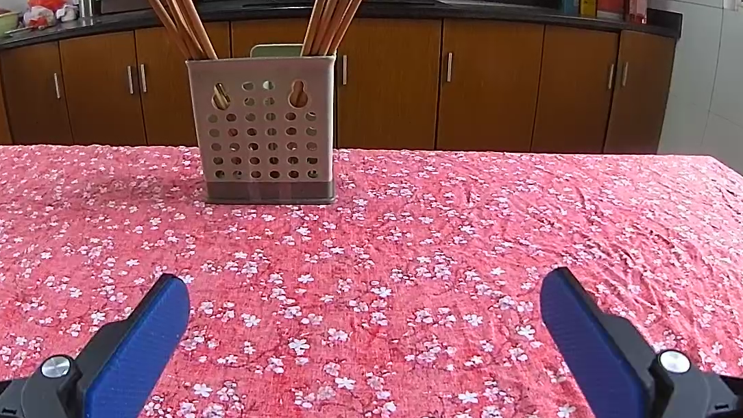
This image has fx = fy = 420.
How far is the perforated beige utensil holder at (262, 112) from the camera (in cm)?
39.2
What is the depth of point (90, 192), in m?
0.403
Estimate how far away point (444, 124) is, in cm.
160.7
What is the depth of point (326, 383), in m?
0.212
